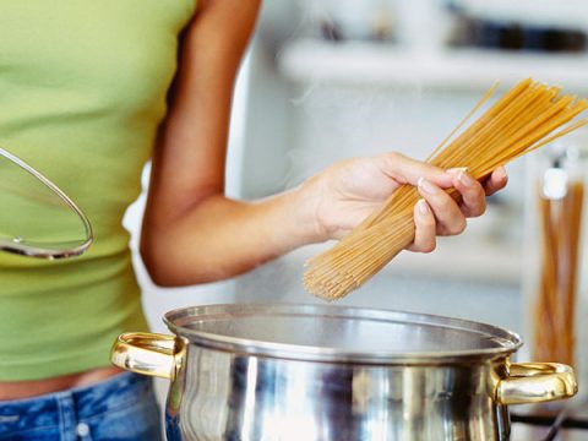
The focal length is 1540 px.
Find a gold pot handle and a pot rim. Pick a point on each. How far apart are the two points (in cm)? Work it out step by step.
Gold pot handle: pixel (537, 384), depth ≈ 103.4 cm
Pot rim: pixel (339, 354), depth ≈ 97.5 cm
Difference in the image plane ≈ 13.6 cm
Depth difference = 103.4 - 97.5 = 5.9 cm
Total distance = √(difference in the image plane² + depth difference²) = √(13.6² + 5.9²) = 14.8 cm
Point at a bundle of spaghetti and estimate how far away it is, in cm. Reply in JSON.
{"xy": [557, 275], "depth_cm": 166.0}
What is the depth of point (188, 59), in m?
1.44
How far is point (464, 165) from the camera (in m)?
1.14
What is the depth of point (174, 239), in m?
1.47
